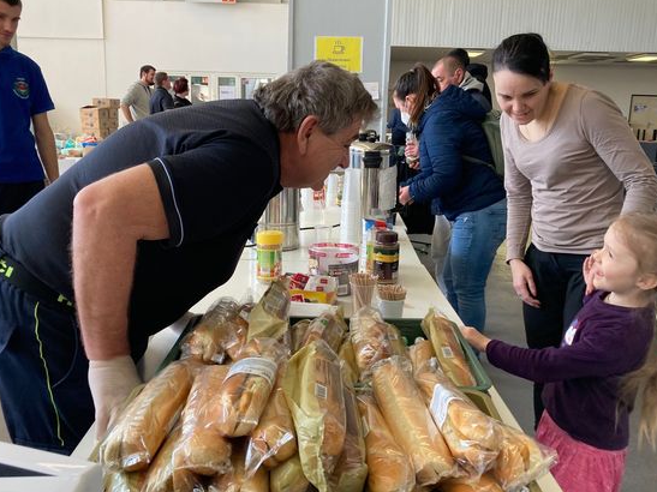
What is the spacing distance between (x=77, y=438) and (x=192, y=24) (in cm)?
1028

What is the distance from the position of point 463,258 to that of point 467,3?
839 centimetres

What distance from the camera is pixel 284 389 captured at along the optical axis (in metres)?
0.83

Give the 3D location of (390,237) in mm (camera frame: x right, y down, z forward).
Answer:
(185, -27, 1794)

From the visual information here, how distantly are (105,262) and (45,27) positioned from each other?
11.1 metres

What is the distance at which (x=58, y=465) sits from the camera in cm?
47

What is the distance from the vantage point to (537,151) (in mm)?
1903

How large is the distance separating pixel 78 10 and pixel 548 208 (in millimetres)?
10442

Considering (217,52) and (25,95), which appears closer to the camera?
(25,95)

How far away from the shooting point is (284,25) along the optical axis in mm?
10532

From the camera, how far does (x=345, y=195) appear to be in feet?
8.07

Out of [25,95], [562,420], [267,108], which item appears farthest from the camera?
[25,95]

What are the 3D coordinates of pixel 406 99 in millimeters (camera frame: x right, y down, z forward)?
(443, -836, 3437)

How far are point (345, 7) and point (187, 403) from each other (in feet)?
9.54

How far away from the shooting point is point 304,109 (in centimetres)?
117

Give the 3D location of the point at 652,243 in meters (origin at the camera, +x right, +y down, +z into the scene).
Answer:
(0.73, -0.01, 1.37)

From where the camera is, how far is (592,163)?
6.07 feet

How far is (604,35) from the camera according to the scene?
399 inches

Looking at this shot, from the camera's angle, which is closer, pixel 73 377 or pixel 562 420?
pixel 73 377

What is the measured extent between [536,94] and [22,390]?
5.12 feet

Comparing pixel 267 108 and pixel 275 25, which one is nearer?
pixel 267 108

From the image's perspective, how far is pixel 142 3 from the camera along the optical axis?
34.0 feet

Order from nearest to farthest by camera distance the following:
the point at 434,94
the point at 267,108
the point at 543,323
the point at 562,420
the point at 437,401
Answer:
1. the point at 437,401
2. the point at 267,108
3. the point at 562,420
4. the point at 543,323
5. the point at 434,94
